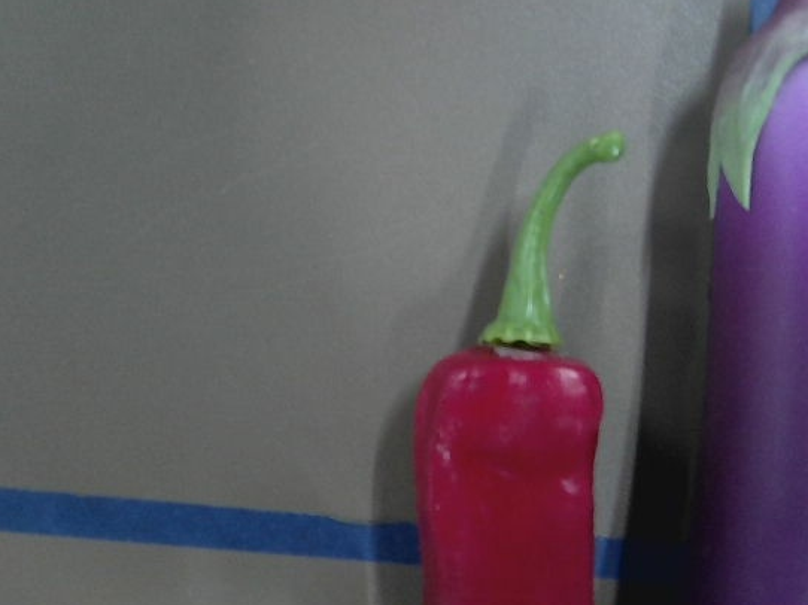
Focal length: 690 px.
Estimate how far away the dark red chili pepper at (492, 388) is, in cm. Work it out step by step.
True span ≈ 3.7 cm
Endpoints: (424, 385), (601, 395)
Span in the image = √((601 - 424)² + (395 - 385)²) = 177 px
Depth = focal length · true span / span in the image = 690 · 3.7 / 177 = 14.4 cm
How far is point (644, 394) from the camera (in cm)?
17.4
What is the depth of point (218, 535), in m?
0.164
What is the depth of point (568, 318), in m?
0.174
